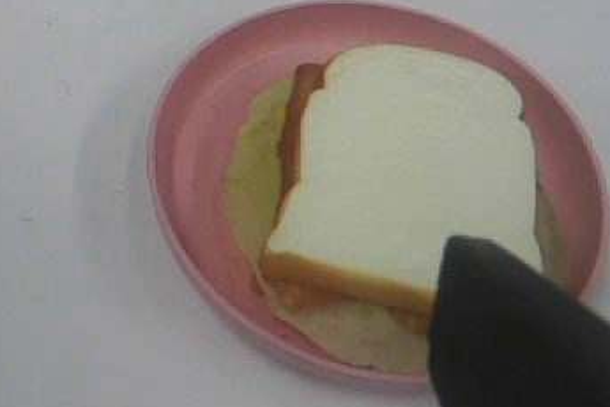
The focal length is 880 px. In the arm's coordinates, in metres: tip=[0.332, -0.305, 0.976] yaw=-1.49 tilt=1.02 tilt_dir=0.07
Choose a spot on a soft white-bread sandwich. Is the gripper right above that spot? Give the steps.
Soft white-bread sandwich: pixel (416, 151)
Spot straight below the gripper: below the picture
Offset right in the picture: about 0.112 m
Offset up in the picture: about 0.160 m
Picture right, in the arm's axes = (cos(yaw), sin(yaw)) = (cos(-1.49), sin(-1.49)) = (0.081, -0.997)
Picture up, in the arm's axes = (-sin(yaw), cos(yaw)) = (0.997, 0.081)
Move = offset right * picture right + offset up * picture up = 0.112 * (0.081, -0.997) + 0.160 * (0.997, 0.081) = (0.169, -0.099) m
Target = tip + move = (0.332, -0.305) + (0.169, -0.099) = (0.501, -0.404) m
Distance to move = sqrt(0.169^2 + (-0.099)^2) = 0.196 m
Lined up (within 0.02 m)? 0.196 >= 0.02, so no
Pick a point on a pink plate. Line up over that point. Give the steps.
Pink plate: pixel (207, 98)
Spot straight below the gripper: below the picture
Offset right in the picture: about 0.024 m
Offset up in the picture: about 0.219 m
Picture right, in the arm's axes = (cos(yaw), sin(yaw)) = (cos(-1.49), sin(-1.49)) = (0.081, -0.997)
Picture up, in the arm's axes = (-sin(yaw), cos(yaw)) = (0.997, 0.081)
Move = offset right * picture right + offset up * picture up = 0.024 * (0.081, -0.997) + 0.219 * (0.997, 0.081) = (0.220, -0.006) m
Target = tip + move = (0.332, -0.305) + (0.220, -0.006) = (0.552, -0.311) m
Distance to move = sqrt(0.220^2 + (-0.006)^2) = 0.220 m
Lined up before moving (within 0.02 m)? 0.220 >= 0.02, so no
